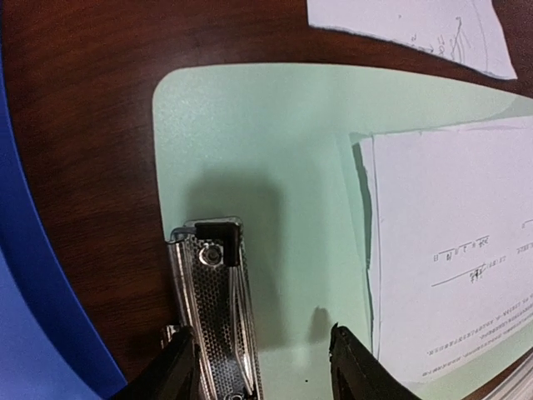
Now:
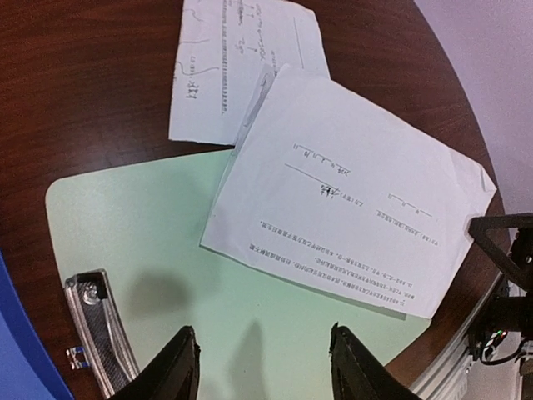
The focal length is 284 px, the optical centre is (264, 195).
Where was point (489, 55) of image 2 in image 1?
out of view
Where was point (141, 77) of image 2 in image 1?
out of view
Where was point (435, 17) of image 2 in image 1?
out of view
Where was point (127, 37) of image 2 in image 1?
out of view
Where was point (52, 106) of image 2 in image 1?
out of view
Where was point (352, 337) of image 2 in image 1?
on the gripper
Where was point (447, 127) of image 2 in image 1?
out of view
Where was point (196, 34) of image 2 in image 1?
out of view
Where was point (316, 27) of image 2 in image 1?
out of view
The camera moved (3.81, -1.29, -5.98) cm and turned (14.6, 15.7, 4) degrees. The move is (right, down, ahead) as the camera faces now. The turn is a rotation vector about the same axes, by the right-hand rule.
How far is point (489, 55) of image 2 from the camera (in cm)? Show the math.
In image 1: out of view, so can't triangulate
Depth by eye ≈ 40.8 cm
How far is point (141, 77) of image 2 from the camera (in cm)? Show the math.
In image 1: out of view, so can't triangulate
Depth by eye ≈ 18.2 cm
